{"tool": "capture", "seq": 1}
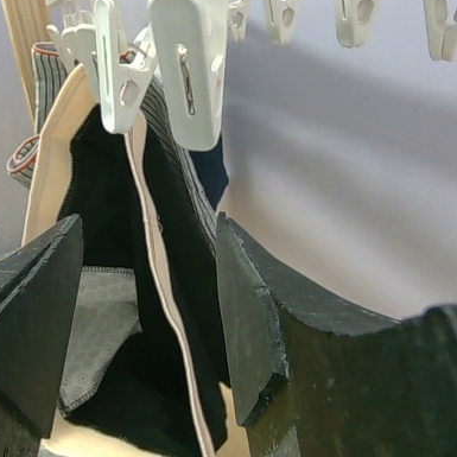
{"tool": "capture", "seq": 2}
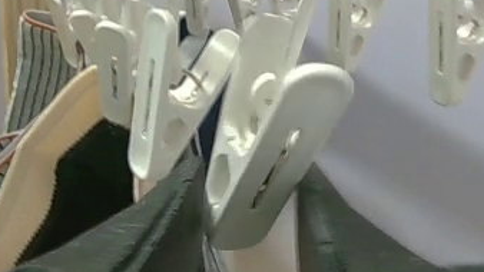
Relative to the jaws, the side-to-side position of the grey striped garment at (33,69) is 0.137 meters left.
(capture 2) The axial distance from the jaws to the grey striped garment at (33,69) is 0.149 meters.
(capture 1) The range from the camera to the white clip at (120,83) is 0.195 meters.
